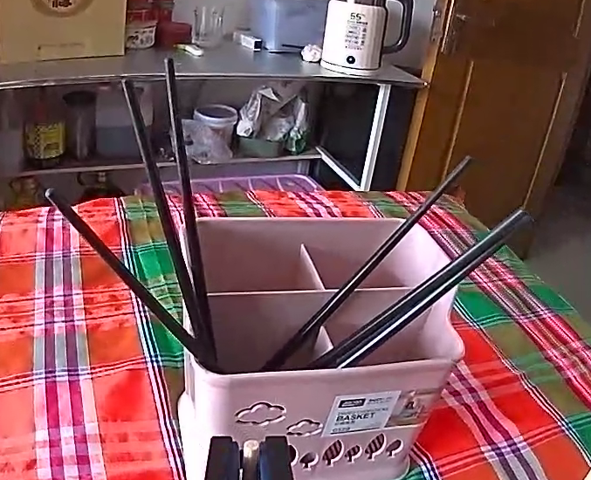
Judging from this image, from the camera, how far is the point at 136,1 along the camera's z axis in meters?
1.345

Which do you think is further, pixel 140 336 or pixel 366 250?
pixel 140 336

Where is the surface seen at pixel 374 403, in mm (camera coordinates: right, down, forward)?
(44, 87, 278)

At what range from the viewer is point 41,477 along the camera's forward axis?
27.7 cm

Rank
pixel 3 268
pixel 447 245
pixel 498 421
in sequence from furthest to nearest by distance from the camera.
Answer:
pixel 447 245, pixel 3 268, pixel 498 421

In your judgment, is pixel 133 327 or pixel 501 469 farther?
pixel 133 327

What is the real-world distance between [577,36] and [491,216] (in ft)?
2.412

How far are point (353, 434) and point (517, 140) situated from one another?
163.2 cm

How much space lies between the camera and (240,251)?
313 mm

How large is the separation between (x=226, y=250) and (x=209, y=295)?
4.4cm

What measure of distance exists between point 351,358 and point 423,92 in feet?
4.177

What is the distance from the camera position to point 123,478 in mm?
290

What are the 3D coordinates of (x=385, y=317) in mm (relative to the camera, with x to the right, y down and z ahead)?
(43, 36, 251)

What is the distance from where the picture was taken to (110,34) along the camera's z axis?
3.857ft

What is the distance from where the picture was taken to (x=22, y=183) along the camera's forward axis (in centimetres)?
137.5

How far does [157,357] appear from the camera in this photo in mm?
384

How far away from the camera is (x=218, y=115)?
1553 millimetres

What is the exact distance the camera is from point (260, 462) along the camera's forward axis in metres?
0.103

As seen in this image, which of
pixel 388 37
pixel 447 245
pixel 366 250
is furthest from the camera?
pixel 388 37

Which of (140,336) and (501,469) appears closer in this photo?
(501,469)

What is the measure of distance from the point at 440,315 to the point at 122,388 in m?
0.220

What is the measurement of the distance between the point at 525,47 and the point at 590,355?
1308 mm

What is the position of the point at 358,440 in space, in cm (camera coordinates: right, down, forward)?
(3.8, 11.5, 29.6)
